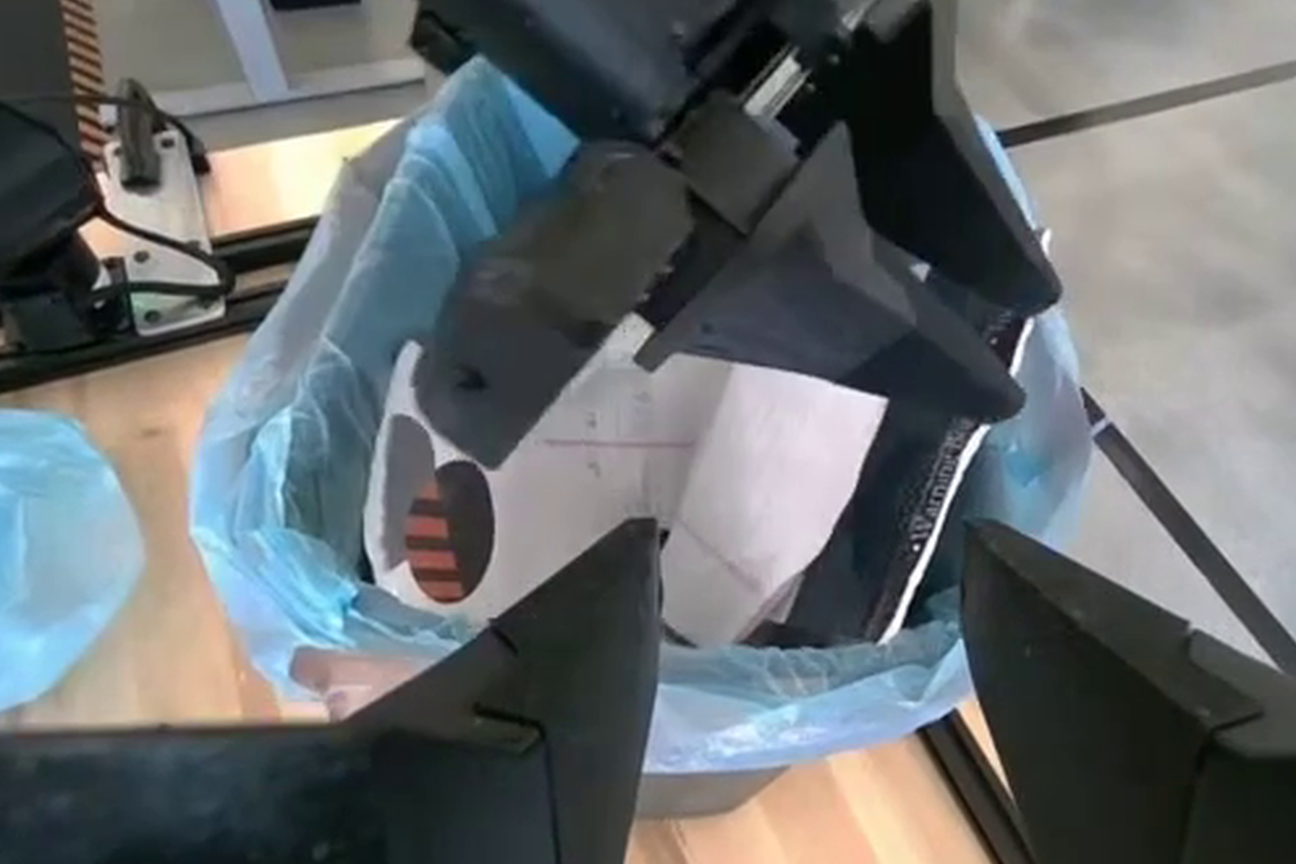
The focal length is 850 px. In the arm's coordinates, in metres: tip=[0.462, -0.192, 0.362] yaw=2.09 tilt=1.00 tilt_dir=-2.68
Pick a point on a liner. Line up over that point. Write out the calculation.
Liner: at (305, 341)
Spot straight below the gripper: (761, 739)
Offset right in the image ≈ -0.126 m
Offset up in the image ≈ 0.106 m
Image right, in the arm's axes = (cos(yaw), sin(yaw)) = (cos(2.09), sin(2.09)) = (-0.496, 0.868)
Image up, in the arm's axes = (-sin(yaw), cos(yaw)) = (-0.868, -0.496)
Move = offset right × image right + offset up × image up = -0.126 × (-0.496, 0.868) + 0.106 × (-0.868, -0.496) = (-0.030, -0.162) m
Target = tip + move = (0.462, -0.192) + (-0.030, -0.162) = (0.432, -0.354) m
Length of the move = √((-0.030)² + (-0.162)²) = 0.165 m
Already lined up (within 0.02 m)? 0.165 ≥ 0.02, so no
